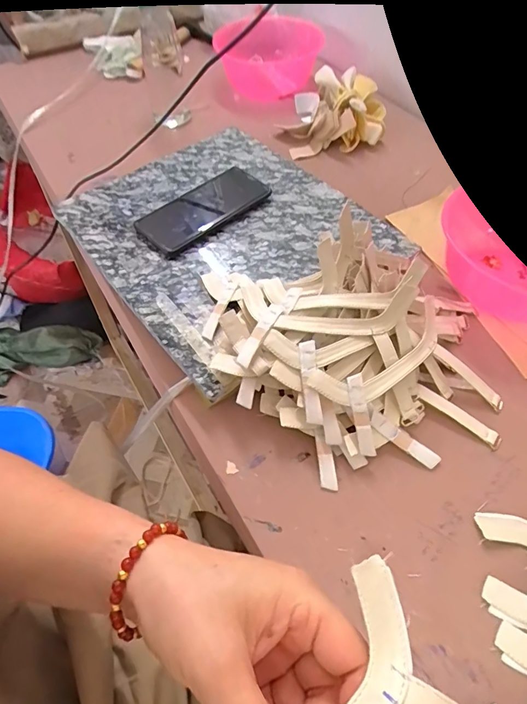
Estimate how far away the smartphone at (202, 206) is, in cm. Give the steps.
Edge pixels: (147, 244), (259, 180)
True size parallel to the image plane ≈ 15.7 cm
Size in pixels = sqrt((259 - 147)^2 + (244 - 180)^2) = 129 px
Focal length ≈ 420 px
Depth = focal length * true size / size in pixels = 420 * 15.7 / 129 = 51.1 cm
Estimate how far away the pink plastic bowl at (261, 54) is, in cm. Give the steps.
Edge pixels: (212, 43), (324, 43)
True size parallel to the image plane ≈ 20.0 cm
Size in pixels = 324 - 212 = 112 px
Depth = focal length * true size / size in pixels = 420 * 20.0 / 112 = 75.0 cm
